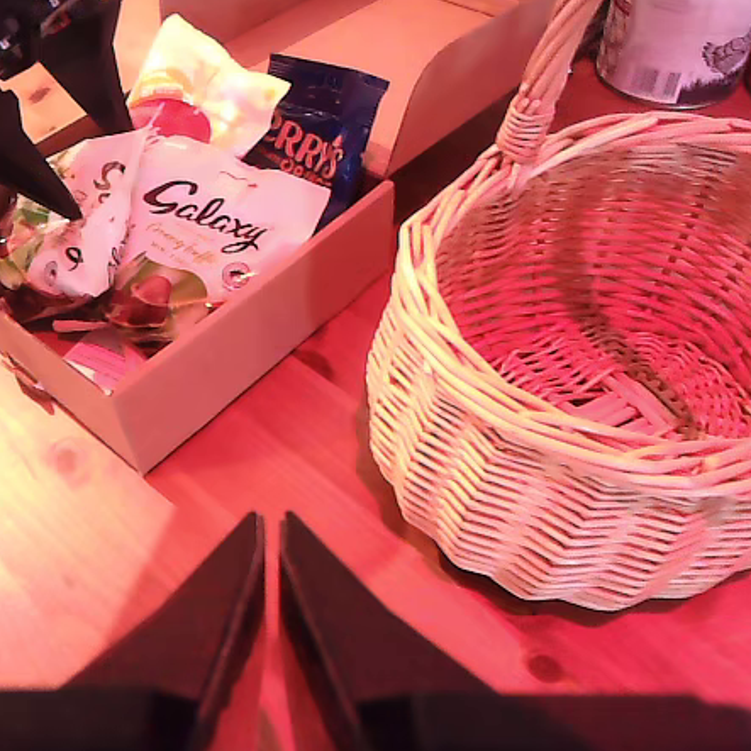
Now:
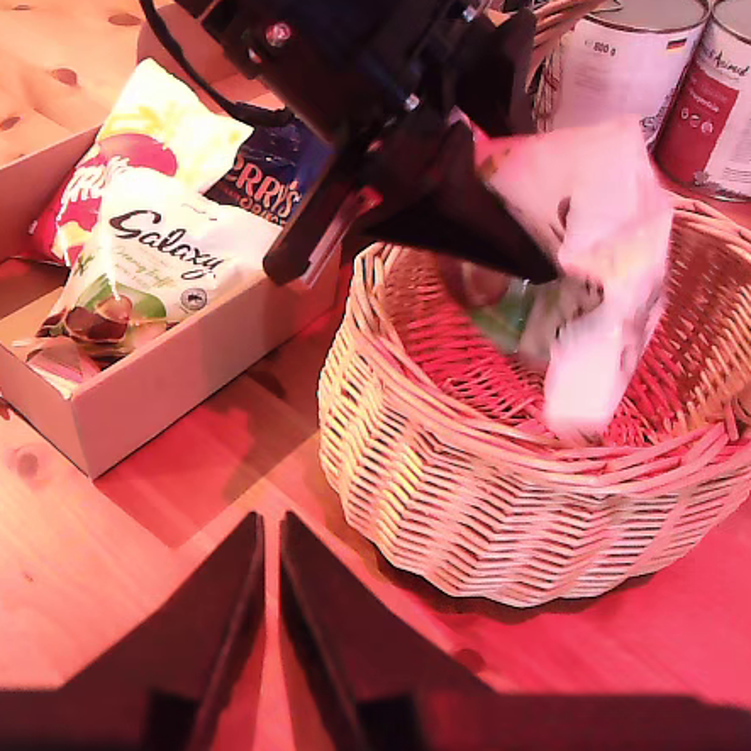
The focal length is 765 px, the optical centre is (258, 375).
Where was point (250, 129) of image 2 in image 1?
[286, 84]
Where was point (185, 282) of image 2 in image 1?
[226, 256]
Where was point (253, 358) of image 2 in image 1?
[300, 337]
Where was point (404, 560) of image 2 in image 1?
[467, 561]
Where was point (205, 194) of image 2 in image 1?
[243, 158]
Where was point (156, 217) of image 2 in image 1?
[192, 188]
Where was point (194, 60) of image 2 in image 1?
[222, 10]
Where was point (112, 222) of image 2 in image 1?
[146, 198]
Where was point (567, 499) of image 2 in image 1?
[655, 501]
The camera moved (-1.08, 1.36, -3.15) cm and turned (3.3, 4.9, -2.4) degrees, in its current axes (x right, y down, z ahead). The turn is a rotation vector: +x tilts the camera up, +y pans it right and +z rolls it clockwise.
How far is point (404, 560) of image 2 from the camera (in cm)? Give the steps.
In image 1: (467, 561)
Lens distortion: small
Corrected for the turn = (467, 561) rotated by (-3.3, -4.9, 2.4) degrees = (392, 612)
Parallax in y = 612 - 560 = 52 px
Pixels from centre = 612 - 375 = 237 px
Depth = (focal length * move down - pixels from centre * move ahead) / parallax = (765 * 1.36 - 237 * (-3.15)) / 52 = (1040.4 - (-746.55)) / 52 = 1786.95 / 52 = 34.4 cm
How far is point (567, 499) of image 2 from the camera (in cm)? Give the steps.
In image 1: (655, 501)
Lens distortion: small
Corrected for the turn = (655, 501) rotated by (-3.3, -4.9, 2.4) degrees = (573, 556)
Parallax in y = 556 - 499 = 57 px
Pixels from centre = 556 - 375 = 181 px
Depth = (focal length * move down - pixels from centre * move ahead) / parallax = (765 * 1.36 - 181 * (-3.15)) / 57 = (1040.4 - (-570.15)) / 57 = 1610.55 / 57 = 28.3 cm
